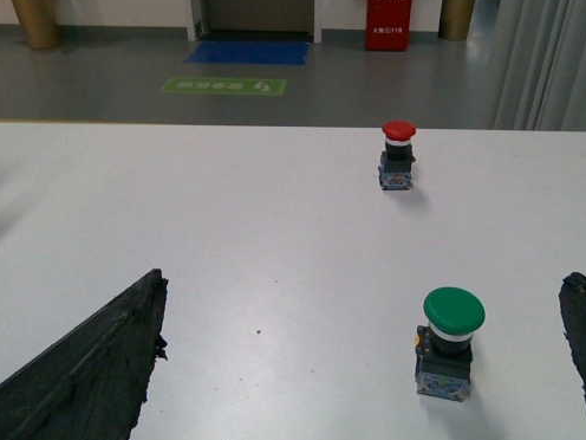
[request] A rangefinder aimed at the red button at (397, 156) accidentally measured the green-capped button at (451, 345) instead. Is the resulting reading for the red button at (397, 156) too high or too low?
[reply] Too low
[request] If the camera's far clipping plane were pulled steadily inward, which of the red button at (397, 156) or the green-capped button at (451, 345) would get clipped first?
[reply] The red button
[request] Is the gripper's horizontal pixel coordinate larger or smaller than the red button at (397, 156)'s, when x is measured from the right edge of the camera image?
[reply] Larger
